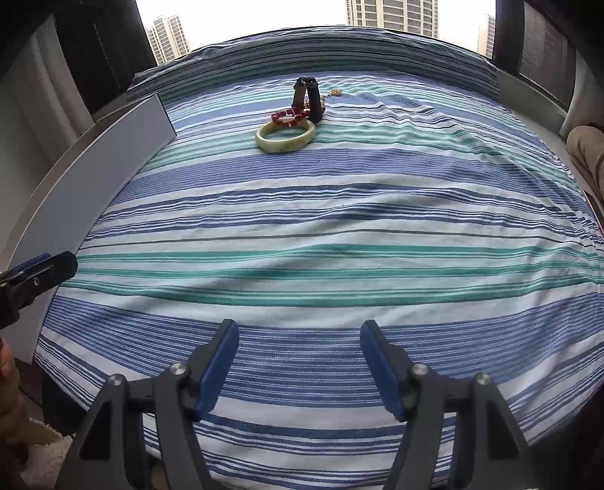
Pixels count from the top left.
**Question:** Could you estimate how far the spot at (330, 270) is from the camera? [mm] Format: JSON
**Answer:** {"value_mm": 169}

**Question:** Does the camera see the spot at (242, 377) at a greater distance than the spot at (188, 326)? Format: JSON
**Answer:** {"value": false}

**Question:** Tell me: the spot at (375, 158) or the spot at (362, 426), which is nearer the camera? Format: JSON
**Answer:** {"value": "spot at (362, 426)"}

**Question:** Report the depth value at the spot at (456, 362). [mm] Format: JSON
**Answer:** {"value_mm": 119}

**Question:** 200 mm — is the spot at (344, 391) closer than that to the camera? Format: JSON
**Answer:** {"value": true}

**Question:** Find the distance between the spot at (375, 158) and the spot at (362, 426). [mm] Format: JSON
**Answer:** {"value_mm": 248}

